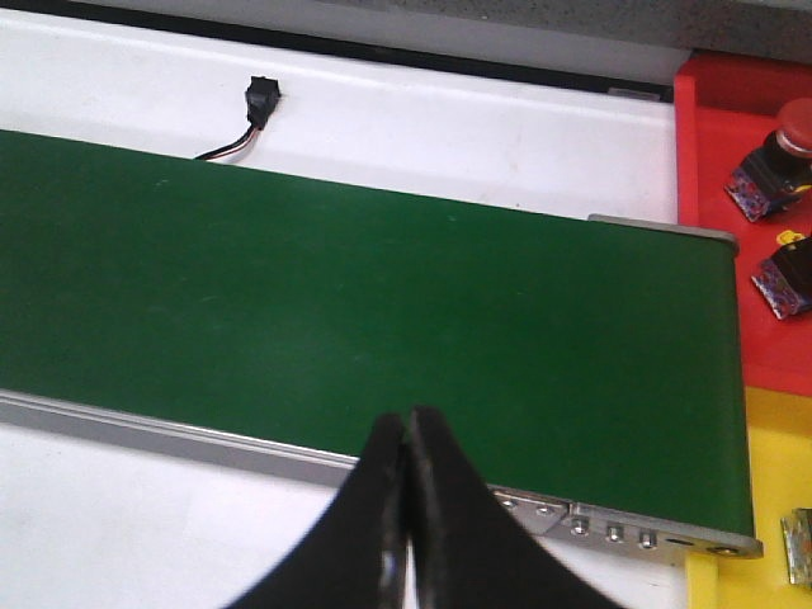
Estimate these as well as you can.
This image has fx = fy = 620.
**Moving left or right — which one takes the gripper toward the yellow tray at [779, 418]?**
right

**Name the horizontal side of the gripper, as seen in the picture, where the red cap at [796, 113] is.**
right

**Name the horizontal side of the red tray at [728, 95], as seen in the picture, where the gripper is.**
left

